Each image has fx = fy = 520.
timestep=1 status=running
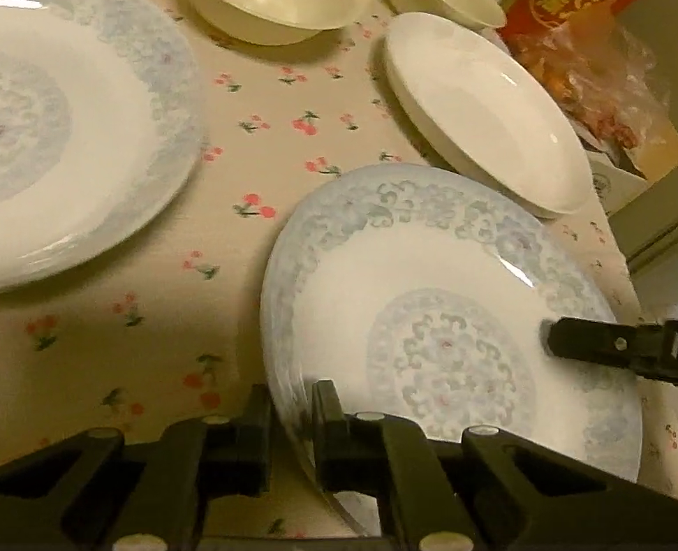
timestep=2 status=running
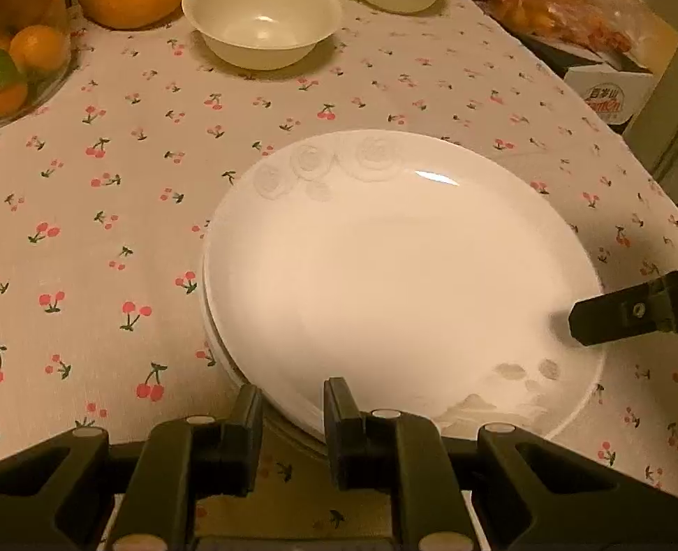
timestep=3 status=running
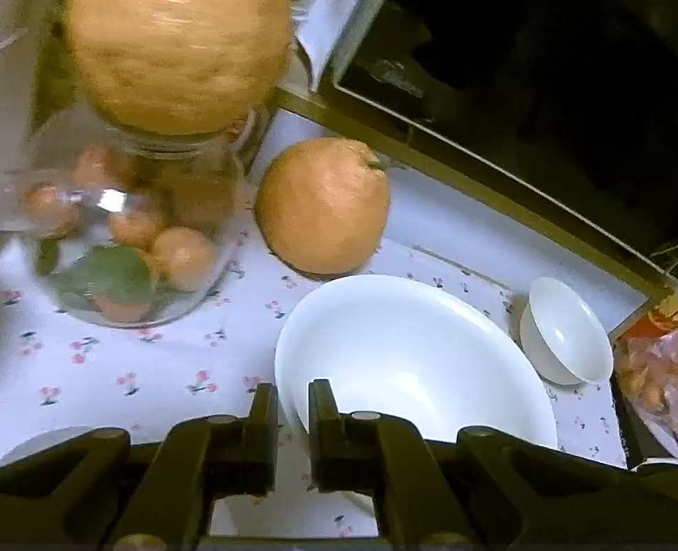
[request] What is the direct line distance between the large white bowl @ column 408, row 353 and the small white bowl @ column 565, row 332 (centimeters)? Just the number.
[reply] 31.6
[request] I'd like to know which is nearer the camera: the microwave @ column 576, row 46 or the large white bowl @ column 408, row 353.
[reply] large white bowl
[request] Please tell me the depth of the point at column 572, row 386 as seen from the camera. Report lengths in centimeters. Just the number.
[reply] 45.8
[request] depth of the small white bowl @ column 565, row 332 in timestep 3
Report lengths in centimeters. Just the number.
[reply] 47.9
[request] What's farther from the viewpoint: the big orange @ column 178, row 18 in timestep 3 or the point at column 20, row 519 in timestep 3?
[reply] big orange @ column 178, row 18 in timestep 3
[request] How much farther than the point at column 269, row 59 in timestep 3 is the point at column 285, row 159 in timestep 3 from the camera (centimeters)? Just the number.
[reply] 16.4
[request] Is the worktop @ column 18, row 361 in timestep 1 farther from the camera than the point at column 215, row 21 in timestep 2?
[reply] no
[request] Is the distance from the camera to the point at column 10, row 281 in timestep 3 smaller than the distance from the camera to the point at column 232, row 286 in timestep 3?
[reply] yes
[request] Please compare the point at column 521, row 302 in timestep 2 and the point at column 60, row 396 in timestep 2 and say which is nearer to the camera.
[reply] point at column 60, row 396 in timestep 2
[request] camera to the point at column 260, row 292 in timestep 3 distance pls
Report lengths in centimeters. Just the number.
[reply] 34.3
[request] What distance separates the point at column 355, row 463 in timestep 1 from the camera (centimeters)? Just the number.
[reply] 9.9
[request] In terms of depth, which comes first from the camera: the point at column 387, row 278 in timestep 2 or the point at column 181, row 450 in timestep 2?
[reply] point at column 181, row 450 in timestep 2
